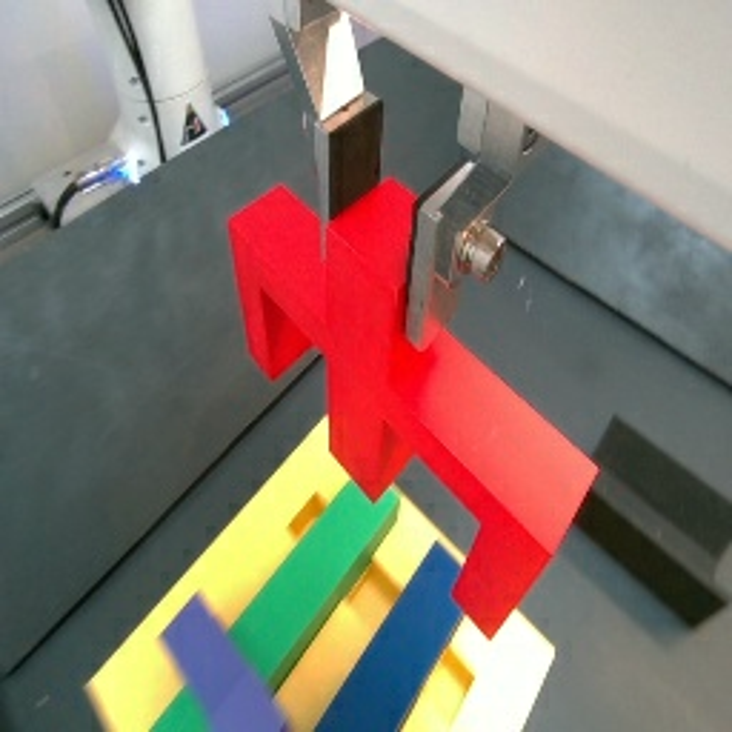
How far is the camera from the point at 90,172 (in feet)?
2.007

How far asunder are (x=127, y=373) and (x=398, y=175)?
370mm

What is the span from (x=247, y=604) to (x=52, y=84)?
682 millimetres

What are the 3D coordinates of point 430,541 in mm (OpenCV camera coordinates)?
(57, 102, 353)

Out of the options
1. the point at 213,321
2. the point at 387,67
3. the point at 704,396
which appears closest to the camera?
the point at 213,321

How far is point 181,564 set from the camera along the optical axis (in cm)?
39.8

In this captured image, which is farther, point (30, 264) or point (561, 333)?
point (561, 333)

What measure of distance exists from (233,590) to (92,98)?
68.1cm

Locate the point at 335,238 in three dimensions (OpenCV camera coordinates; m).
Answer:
(-0.007, -0.031, 0.141)

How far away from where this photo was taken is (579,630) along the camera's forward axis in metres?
0.371

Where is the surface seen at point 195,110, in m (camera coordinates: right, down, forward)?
(-0.200, -0.241, 0.552)

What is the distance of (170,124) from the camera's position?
0.536m

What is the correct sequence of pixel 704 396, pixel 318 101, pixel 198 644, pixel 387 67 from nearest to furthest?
pixel 318 101 < pixel 198 644 < pixel 704 396 < pixel 387 67

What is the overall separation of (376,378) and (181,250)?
1.103 feet

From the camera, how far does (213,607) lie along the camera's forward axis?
328mm

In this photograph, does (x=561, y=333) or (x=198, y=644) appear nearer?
(x=198, y=644)

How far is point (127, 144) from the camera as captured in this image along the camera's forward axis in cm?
57.1

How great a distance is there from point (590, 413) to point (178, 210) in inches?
17.85

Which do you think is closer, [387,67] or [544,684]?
[544,684]

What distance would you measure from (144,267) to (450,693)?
373mm

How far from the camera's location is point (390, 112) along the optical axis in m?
0.576

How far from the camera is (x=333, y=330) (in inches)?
6.46

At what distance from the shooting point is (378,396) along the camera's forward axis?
160mm
